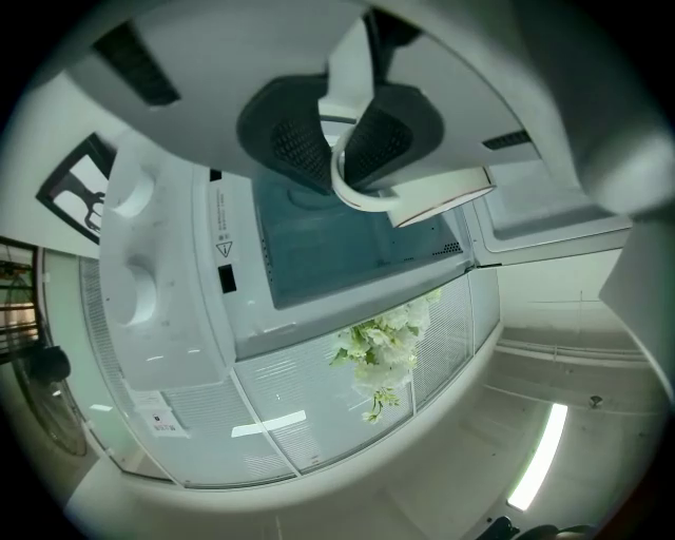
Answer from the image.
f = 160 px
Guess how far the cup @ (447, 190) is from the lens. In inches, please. 3.2in
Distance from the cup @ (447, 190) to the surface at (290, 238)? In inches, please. 13.8in
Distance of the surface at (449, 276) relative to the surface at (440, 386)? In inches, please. 68.5in
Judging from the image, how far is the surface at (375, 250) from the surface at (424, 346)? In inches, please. 44.3in
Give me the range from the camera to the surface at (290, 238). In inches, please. 14.9in
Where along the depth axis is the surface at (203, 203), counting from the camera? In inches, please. 4.0in
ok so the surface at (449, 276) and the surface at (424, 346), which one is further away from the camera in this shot the surface at (424, 346)
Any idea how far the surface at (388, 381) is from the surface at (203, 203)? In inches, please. 10.3in
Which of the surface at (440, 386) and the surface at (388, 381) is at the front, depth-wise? the surface at (388, 381)
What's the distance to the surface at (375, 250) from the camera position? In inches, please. 17.7in
